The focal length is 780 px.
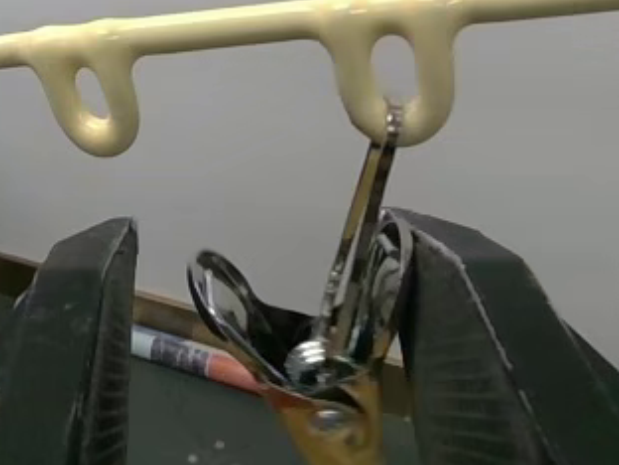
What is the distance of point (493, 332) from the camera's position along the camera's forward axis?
76 mm

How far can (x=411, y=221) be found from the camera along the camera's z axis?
0.336 feet

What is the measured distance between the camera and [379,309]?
0.106 metres

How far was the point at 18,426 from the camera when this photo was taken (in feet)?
0.207

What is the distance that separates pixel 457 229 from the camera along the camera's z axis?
100 mm

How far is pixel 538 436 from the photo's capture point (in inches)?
2.64

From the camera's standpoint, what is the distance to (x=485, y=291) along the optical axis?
81 millimetres
